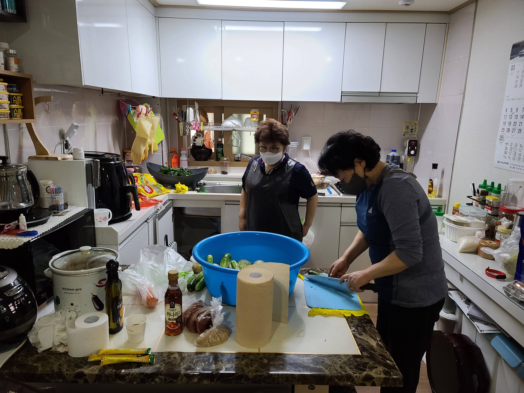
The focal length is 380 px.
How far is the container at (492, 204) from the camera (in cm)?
196.5
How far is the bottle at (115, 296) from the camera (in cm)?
127.5
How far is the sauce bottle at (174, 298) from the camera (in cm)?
128.1
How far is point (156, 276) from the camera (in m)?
1.533
